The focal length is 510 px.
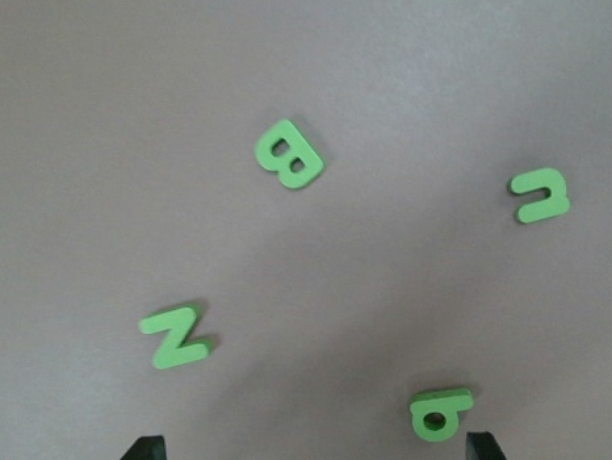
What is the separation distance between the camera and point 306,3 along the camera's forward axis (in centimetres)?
24.6

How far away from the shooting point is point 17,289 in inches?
11.49

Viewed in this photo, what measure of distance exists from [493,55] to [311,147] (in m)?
0.095

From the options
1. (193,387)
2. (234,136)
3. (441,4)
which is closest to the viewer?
(441,4)

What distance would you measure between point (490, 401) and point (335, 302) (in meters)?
0.096

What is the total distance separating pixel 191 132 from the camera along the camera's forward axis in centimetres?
26.3

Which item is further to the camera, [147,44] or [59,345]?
[59,345]

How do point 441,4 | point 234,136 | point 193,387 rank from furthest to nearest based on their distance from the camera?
point 193,387 > point 234,136 > point 441,4

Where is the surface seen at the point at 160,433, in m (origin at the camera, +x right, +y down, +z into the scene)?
(-0.082, 0.115, 0.289)

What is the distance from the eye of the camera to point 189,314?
269mm

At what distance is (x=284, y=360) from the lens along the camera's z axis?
0.270m

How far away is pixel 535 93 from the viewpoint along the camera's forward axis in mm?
232

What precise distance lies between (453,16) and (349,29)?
0.048 m

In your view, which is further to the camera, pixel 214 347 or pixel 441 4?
pixel 214 347

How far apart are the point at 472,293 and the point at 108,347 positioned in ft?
0.653

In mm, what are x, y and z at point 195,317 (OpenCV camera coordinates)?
(-57, 46, 269)

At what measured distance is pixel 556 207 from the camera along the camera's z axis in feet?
0.755

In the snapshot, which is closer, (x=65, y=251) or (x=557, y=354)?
(x=557, y=354)

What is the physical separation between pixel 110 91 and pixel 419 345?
0.666 feet

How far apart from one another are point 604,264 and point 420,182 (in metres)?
0.099

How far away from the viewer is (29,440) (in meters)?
0.304

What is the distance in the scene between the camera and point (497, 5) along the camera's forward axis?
9.06 inches

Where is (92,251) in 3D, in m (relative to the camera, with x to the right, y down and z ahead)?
(-0.113, 0.012, 0.281)
